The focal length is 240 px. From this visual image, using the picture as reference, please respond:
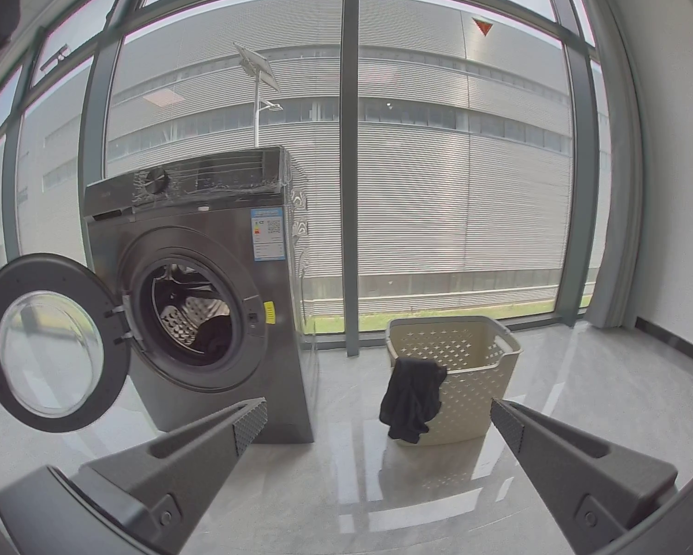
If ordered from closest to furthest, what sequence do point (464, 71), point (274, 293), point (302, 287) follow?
point (274, 293) → point (302, 287) → point (464, 71)

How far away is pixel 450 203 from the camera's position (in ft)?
3.617

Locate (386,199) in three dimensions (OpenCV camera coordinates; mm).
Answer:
(183, -366, 1084)

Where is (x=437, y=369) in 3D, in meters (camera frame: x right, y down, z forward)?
(0.219, 0.224, 0.534)

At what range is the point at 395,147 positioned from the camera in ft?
3.319

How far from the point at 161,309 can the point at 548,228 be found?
1930 mm

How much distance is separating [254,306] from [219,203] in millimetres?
241

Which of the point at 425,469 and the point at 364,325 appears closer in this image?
the point at 425,469

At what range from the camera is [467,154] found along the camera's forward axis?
1.030m

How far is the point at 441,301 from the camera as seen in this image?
1265 millimetres

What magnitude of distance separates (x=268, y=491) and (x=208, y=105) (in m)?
1.553

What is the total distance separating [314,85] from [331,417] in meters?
1.405

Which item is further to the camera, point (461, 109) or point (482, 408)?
point (461, 109)

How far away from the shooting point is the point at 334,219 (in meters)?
1.118

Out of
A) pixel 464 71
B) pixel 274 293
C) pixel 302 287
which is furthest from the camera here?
pixel 464 71

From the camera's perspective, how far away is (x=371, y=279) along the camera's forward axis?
1205 millimetres

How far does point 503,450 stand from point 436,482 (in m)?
0.254

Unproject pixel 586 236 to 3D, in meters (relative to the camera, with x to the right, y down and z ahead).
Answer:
(1.477, -0.268, 1.051)

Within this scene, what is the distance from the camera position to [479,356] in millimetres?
763

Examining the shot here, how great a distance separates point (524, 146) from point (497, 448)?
1461 mm

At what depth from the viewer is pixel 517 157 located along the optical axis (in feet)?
3.404

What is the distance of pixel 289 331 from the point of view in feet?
1.838
